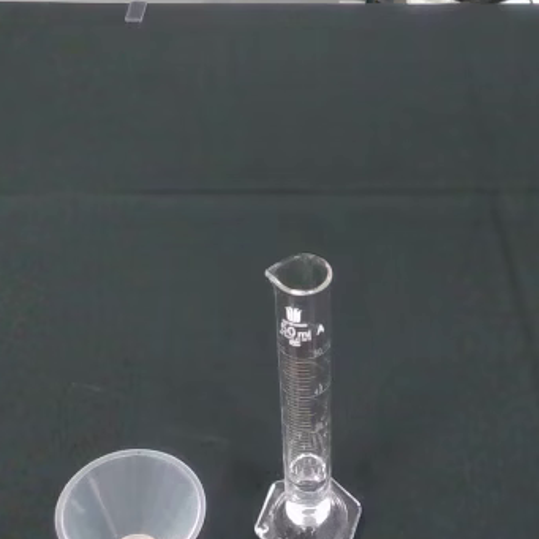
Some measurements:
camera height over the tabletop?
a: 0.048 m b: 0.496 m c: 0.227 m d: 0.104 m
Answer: b: 0.496 m
